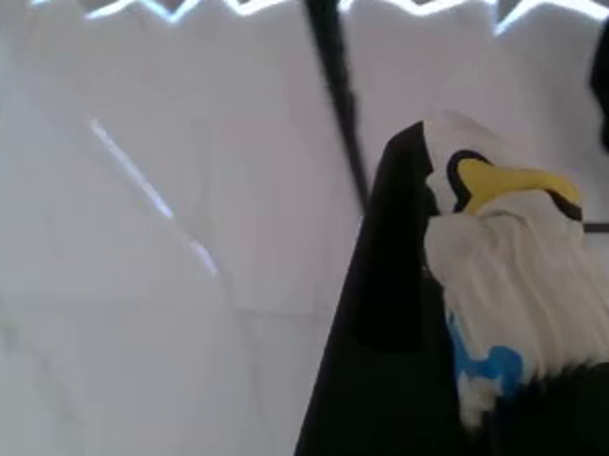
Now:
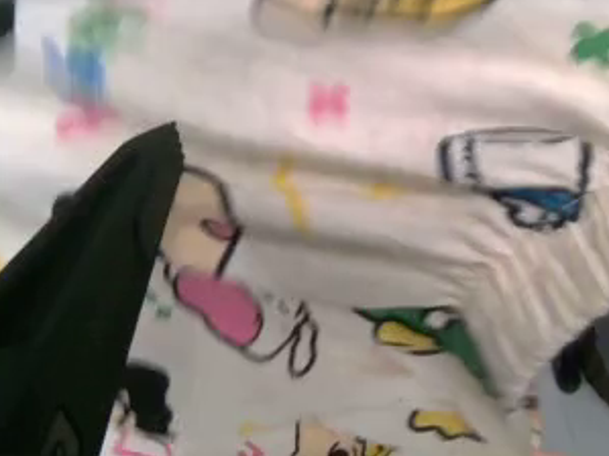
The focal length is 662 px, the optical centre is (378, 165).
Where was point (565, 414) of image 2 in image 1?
out of view
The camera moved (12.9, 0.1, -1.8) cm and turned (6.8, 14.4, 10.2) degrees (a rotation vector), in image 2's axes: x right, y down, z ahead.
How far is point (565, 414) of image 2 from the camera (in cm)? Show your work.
Match in image 1: out of view, so can't triangulate
Depth ≈ 118.7 cm
